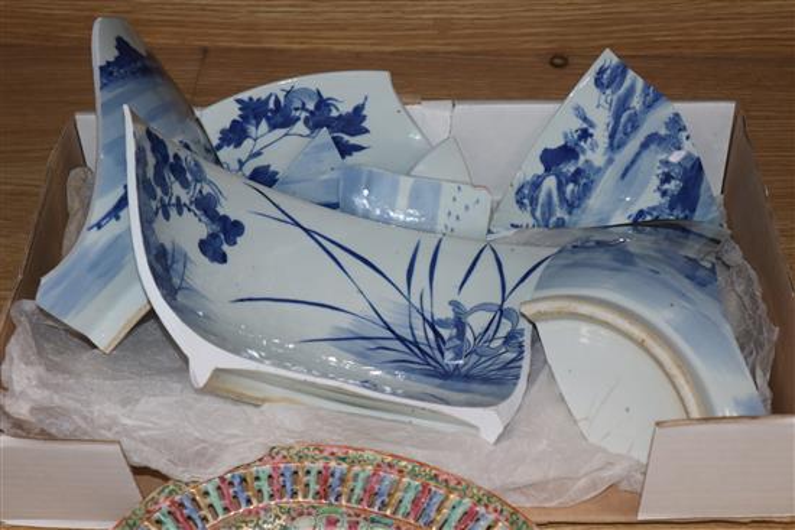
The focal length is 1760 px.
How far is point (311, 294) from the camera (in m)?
1.148
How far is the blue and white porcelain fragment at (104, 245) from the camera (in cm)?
110.8
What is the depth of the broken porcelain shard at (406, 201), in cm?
122.0
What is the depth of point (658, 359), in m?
1.120
